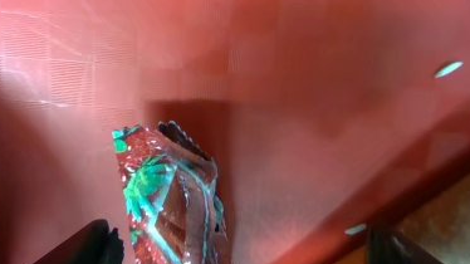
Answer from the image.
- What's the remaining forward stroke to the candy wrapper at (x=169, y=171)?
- 0.8 cm forward.
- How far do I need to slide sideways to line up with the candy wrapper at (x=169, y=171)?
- Roughly 1.6 cm to the left.
